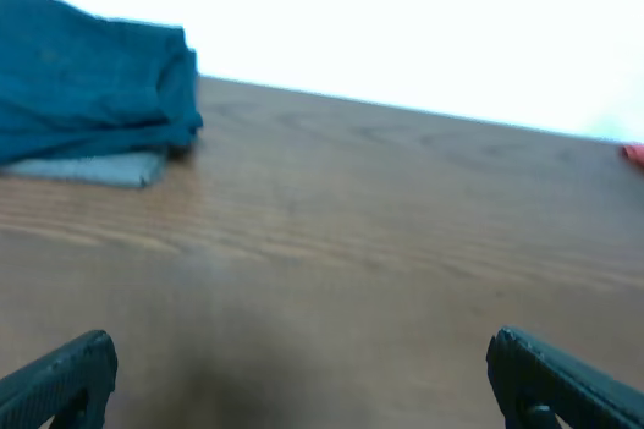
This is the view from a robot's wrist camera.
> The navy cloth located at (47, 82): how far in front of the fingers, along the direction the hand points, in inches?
13.2 in in the pointing direction.
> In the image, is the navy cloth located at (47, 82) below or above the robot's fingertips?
The navy cloth located at (47, 82) appears above the robot's fingertips in the image.
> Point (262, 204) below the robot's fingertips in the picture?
No.
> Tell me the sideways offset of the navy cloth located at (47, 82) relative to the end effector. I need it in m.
0.256 m to the left to line up with the navy cloth located at (47, 82).
